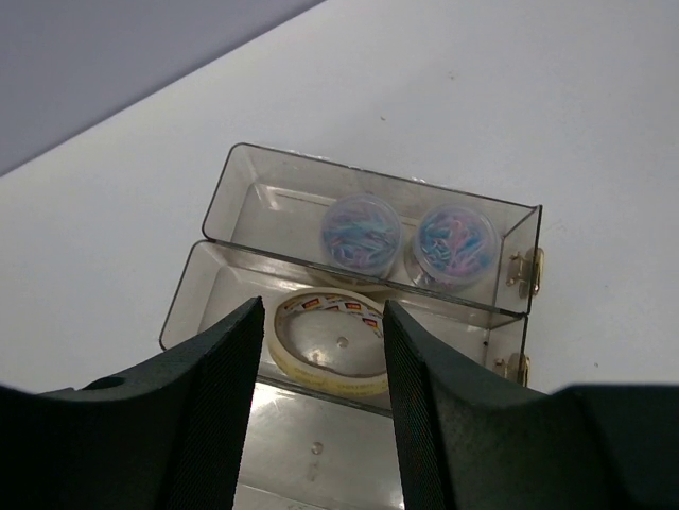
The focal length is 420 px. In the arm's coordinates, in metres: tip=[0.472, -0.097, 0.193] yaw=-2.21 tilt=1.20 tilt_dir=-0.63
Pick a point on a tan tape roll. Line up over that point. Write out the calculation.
Tan tape roll: at (316, 298)
Spot straight below the gripper: (336, 353)
Offset right in the image ~ -0.014 m
Offset up in the image ~ 0.039 m
Image right, in the arm's axes = (cos(yaw), sin(yaw)) = (cos(-2.21), sin(-2.21)) = (-0.597, -0.803)
Image up, in the arm's axes = (-sin(yaw), cos(yaw)) = (0.803, -0.597)
Move = offset right * image right + offset up * image up = -0.014 * (-0.597, -0.803) + 0.039 * (0.803, -0.597) = (0.040, -0.012) m
Target = tip + move = (0.472, -0.097) + (0.040, -0.012) = (0.512, -0.109) m
Distance to move = sqrt(0.040**2 + (-0.012)**2) = 0.042 m
Already lined up (within 0.02 m)? 0.042 >= 0.02, so no
